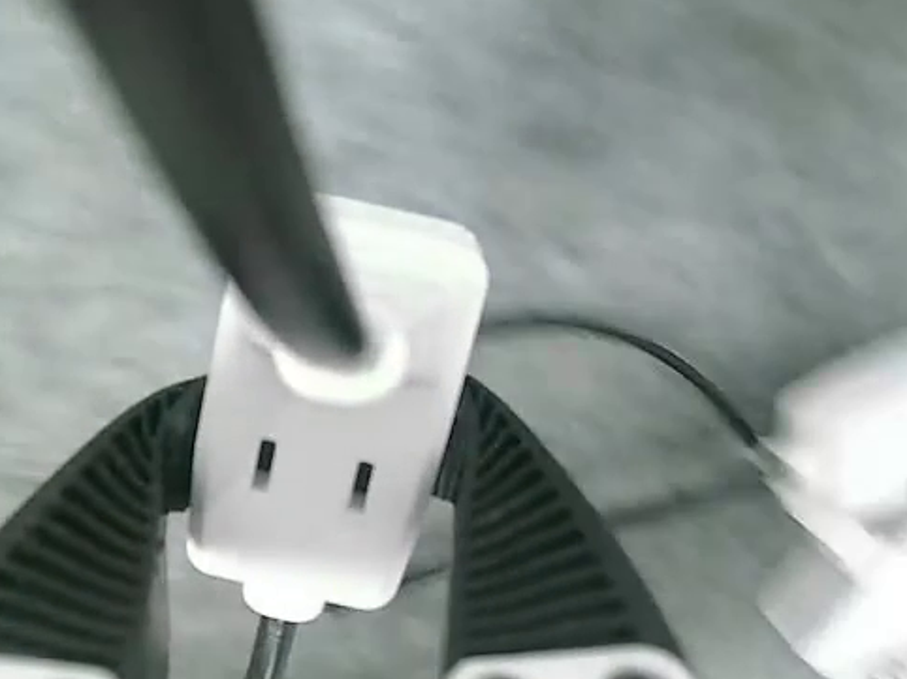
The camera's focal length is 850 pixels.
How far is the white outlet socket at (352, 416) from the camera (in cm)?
11.4
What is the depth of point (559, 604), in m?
0.09
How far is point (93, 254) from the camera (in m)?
0.22
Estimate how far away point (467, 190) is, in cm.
21.3
